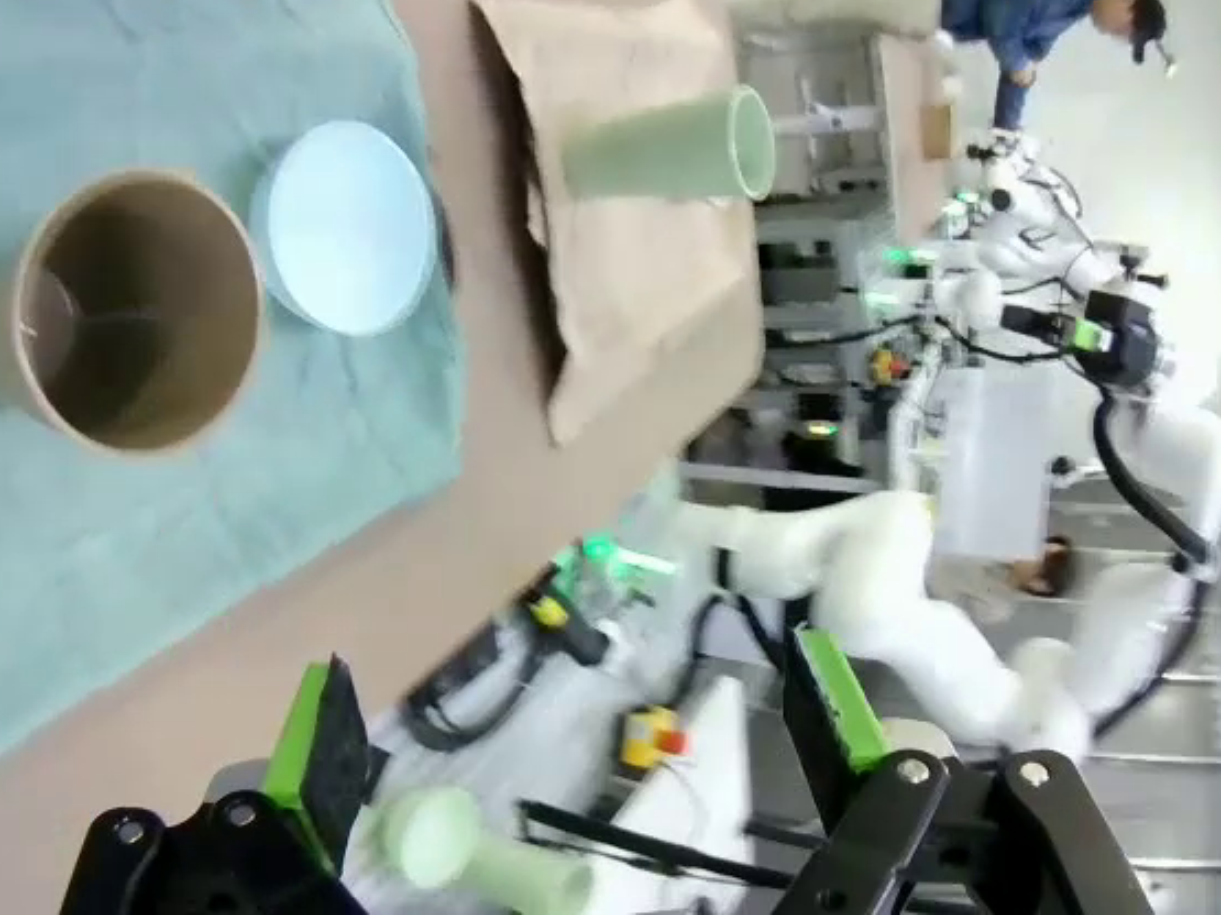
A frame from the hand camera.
1. Quick question, how long is the pale green tumbler located at (705, 146) (centimeters)?
17.4 cm
2. For the light blue bowl and the pale green tumbler located at (705, 146), which is farther from the camera?
the pale green tumbler
3. i need the depth for the tan tumbler located at (117, 333)
Give it in centimeters.
30.3 cm
